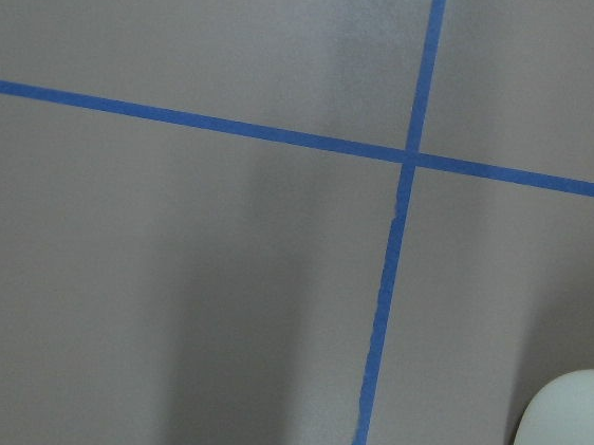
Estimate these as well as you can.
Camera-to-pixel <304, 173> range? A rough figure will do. I'd say 35 cm.
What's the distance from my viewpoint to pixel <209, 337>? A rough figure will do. 35 cm, roughly.
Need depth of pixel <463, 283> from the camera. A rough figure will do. 35 cm from the camera.
